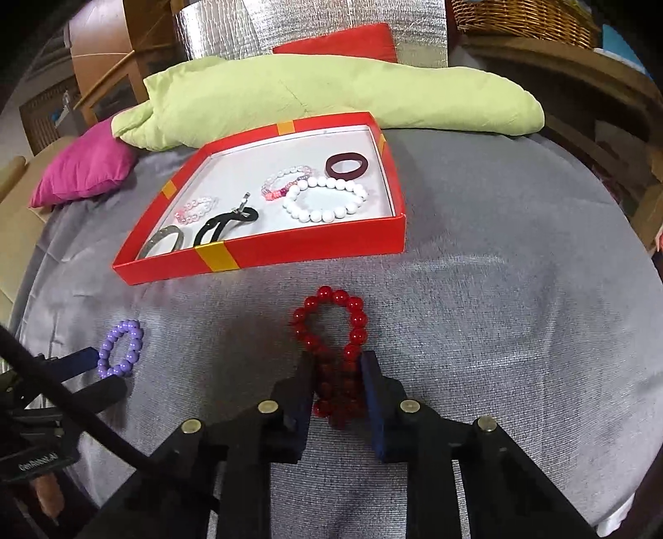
The depth at the surface at 387,252 is 164 millimetres.
Of the grey cloth at 497,315 and the surface at 248,229, the shallower in depth is the grey cloth at 497,315.
From the look of it, the red cardboard tray at 290,249 is 162 millimetres from the camera.
From the lens, the surface at 505,373 is about 108 millimetres away.
The estimated depth of the surface at 514,418 from the camera is 94 millimetres.
Measured from the camera, the surface at 380,336 is 133 millimetres away.
From the look of it, the surface at 330,360 is 127 millimetres from the camera.
In this image, the depth of the surface at 218,186 is roughly 265 millimetres.
